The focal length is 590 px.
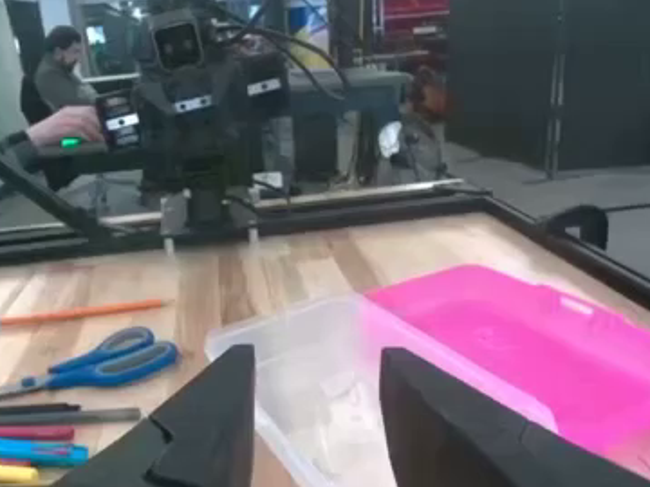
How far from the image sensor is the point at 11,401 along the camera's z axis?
420 mm

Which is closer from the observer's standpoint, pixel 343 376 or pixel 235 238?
pixel 343 376

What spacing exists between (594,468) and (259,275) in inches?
22.73

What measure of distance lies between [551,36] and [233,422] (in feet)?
14.109

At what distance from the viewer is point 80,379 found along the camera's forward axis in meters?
0.431

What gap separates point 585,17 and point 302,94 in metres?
3.217

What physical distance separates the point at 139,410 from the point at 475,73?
14.680 feet

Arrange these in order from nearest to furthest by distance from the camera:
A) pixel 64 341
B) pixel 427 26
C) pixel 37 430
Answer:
pixel 37 430 < pixel 64 341 < pixel 427 26

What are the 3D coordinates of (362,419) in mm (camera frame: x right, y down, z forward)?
(23, 115, 383)

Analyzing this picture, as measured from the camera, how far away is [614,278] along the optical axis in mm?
561

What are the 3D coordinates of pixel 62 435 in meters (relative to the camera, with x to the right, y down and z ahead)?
(-0.177, 0.129, 0.372)

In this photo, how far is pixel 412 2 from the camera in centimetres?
458.3

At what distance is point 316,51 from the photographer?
1462mm

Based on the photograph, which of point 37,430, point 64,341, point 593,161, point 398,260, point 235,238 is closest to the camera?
point 37,430

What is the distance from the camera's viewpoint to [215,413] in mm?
74

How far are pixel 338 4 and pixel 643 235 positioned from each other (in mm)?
2222

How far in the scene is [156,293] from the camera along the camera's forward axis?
602 millimetres

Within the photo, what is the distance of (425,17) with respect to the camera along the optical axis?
4.599 metres

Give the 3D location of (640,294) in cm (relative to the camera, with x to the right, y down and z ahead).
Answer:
(26.8, 4.5, 53.0)

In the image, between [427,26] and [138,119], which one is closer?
[138,119]

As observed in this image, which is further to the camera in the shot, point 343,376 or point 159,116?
point 159,116

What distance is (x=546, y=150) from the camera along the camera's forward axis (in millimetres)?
4125

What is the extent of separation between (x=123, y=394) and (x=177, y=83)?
29.5 cm
